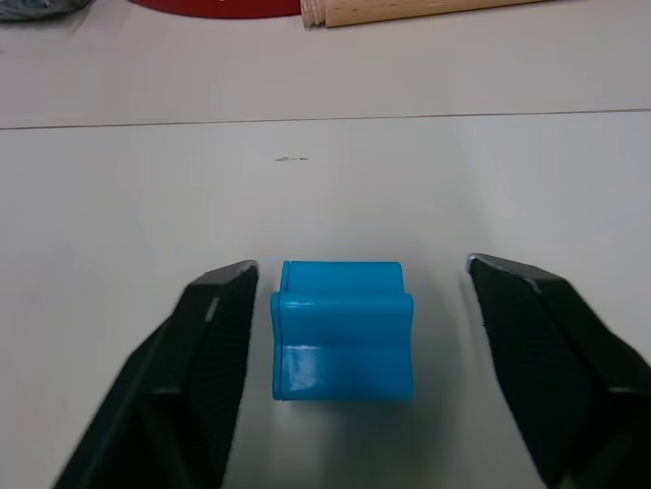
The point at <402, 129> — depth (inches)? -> 5.9 in
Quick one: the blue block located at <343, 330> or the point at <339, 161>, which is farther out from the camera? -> the point at <339, 161>
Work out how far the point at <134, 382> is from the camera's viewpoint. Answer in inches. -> 2.5 in
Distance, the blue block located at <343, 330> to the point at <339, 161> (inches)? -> 2.9 in
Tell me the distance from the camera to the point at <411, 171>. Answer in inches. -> 5.5 in
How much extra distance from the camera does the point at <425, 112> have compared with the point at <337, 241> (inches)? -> 1.2 in
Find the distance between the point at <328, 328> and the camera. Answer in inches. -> 3.4 in
